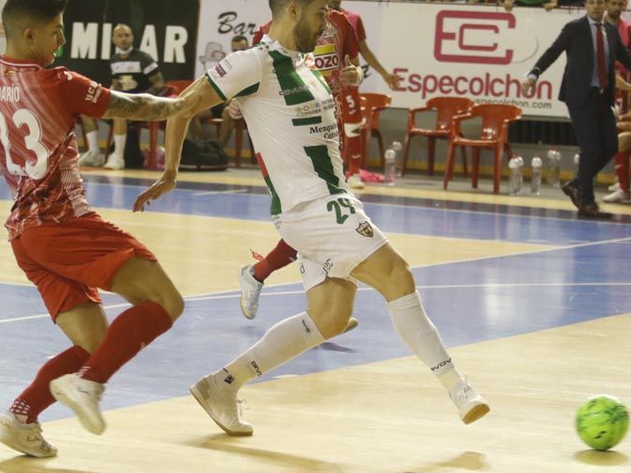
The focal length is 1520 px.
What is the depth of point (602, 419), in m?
6.520
